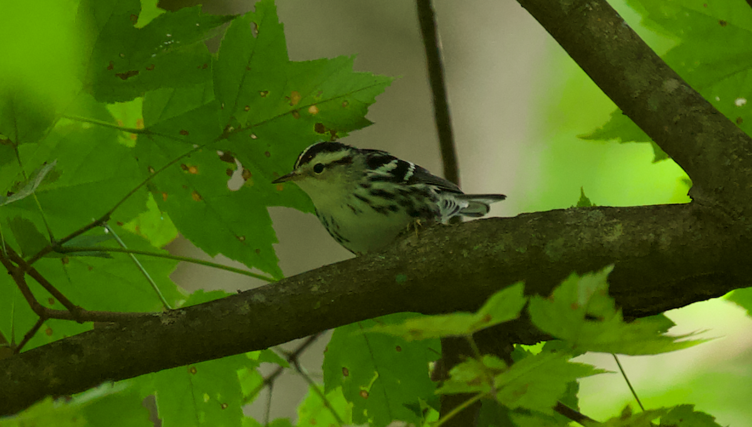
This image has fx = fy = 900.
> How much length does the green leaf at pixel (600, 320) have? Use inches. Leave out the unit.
3.0
